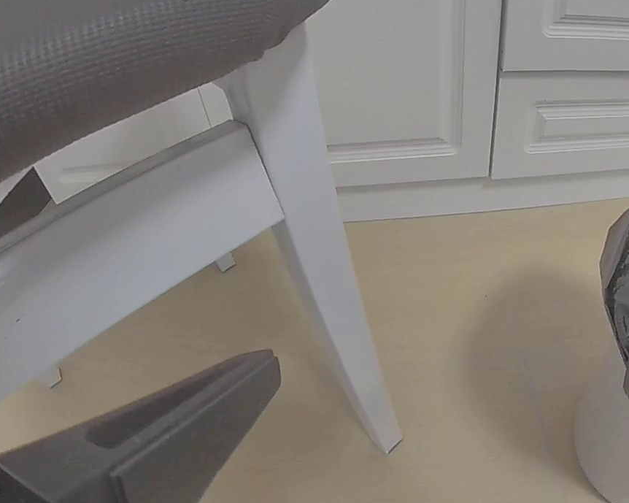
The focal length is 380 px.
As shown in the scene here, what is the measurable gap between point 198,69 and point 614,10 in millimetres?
489

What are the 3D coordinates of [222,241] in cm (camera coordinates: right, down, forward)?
(-3.2, -0.3, 13.8)

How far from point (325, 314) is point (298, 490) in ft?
0.986

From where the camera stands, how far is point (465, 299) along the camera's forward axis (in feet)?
1.617

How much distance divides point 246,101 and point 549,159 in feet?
1.715

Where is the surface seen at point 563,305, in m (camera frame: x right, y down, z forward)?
(0.326, 0.087, 0.439)

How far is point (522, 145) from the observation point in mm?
469

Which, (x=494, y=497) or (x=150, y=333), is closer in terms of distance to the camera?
(x=494, y=497)

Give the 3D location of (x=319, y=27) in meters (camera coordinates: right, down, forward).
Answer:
(-0.007, -0.259, 0.403)

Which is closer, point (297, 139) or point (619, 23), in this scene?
point (297, 139)

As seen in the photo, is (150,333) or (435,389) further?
(150,333)

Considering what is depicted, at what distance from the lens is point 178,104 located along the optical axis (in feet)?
1.696

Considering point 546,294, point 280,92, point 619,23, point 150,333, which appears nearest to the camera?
point 280,92

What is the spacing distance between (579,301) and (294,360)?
38.9 centimetres

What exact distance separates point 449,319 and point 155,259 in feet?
1.411

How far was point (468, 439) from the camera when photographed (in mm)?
376

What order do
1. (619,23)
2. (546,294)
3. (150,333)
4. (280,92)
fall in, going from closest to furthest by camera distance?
(280,92)
(619,23)
(546,294)
(150,333)

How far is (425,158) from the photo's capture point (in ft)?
1.680

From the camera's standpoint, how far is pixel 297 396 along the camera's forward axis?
469mm

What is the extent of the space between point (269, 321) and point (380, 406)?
269 mm

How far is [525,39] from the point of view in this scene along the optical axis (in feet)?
1.146

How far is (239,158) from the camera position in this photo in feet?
0.419

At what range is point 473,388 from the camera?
41.3 centimetres
